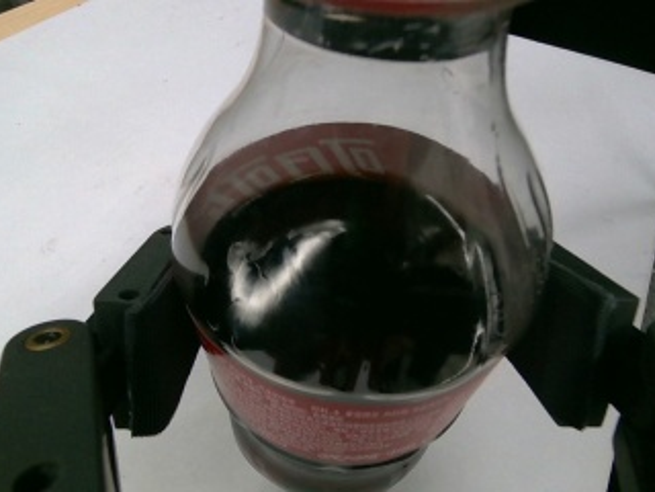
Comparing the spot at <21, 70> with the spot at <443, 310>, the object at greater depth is the spot at <21, 70>.
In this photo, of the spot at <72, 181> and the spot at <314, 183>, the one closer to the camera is the spot at <314, 183>.
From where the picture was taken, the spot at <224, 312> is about 70 mm away.
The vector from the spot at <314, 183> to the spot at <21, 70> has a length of 371 mm.
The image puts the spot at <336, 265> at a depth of 63 mm.
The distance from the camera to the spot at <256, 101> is 66 mm.
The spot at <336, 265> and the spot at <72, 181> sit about 252 mm from each other.
